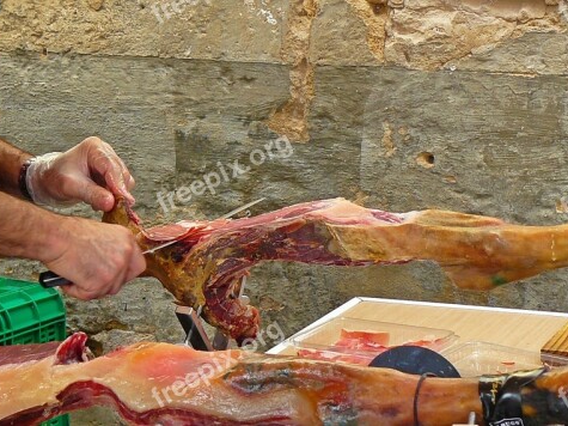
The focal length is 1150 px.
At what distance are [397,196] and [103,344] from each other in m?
1.41

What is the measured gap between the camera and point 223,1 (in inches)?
166

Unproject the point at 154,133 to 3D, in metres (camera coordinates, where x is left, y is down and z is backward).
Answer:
(0.49, -0.30, -4.41)

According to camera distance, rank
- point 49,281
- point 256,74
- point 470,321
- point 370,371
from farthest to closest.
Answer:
1. point 256,74
2. point 470,321
3. point 49,281
4. point 370,371

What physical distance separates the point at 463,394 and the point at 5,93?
3230mm

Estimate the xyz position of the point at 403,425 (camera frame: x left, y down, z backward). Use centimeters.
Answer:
(-19, 33, -181)

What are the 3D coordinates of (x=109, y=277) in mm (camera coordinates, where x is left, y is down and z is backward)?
(373, 137, -2455)

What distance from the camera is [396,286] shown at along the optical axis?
4244mm

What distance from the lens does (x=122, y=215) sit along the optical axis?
2681 millimetres

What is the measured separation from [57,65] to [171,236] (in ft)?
6.71

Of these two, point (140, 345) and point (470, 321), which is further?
point (470, 321)

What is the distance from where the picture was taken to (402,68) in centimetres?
408

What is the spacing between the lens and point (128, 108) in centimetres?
442

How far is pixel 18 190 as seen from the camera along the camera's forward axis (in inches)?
123

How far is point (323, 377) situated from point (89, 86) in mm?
2770

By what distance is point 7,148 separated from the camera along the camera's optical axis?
316 cm

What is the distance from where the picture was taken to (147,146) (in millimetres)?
4432

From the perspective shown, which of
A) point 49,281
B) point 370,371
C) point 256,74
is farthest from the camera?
point 256,74

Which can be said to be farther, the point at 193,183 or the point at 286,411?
the point at 193,183

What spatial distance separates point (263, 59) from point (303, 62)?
0.15 m

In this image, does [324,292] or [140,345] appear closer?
[140,345]

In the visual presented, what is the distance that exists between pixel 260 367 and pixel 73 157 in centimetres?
113

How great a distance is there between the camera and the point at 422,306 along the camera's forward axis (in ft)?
10.5
